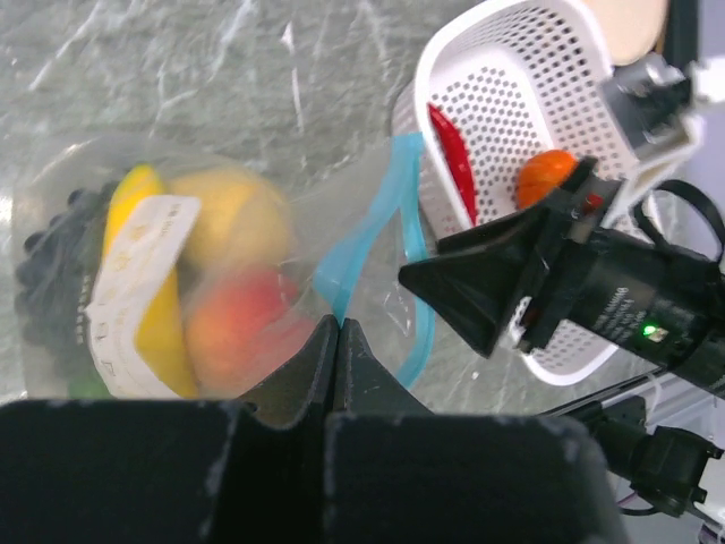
<question>Which one's further back, point (17,105) or point (629,519)?</question>
<answer>Point (629,519).</answer>
<question>What is the depth value of point (273,104)?</question>
<answer>Approx. 0.377m.</answer>
<question>distance camera point (225,102)</question>
<answer>Approx. 0.360m.</answer>
<question>Guess how far point (111,109) is from the lens.</question>
<answer>Approx. 0.325m.</answer>
<question>How far into the scene is point (654,18), counting from the camera?</question>
<answer>Approx. 0.578m.</answer>
<question>Has point (410,116) got more than 0.63m of space between it and the camera? Yes or no?</question>
<answer>No.</answer>
<question>Determine the distance from point (410,116) to point (111,109).</question>
<answer>Approx. 0.230m.</answer>
<question>Now find how far point (629,519) is from point (654,18).</question>
<answer>Approx. 0.692m.</answer>
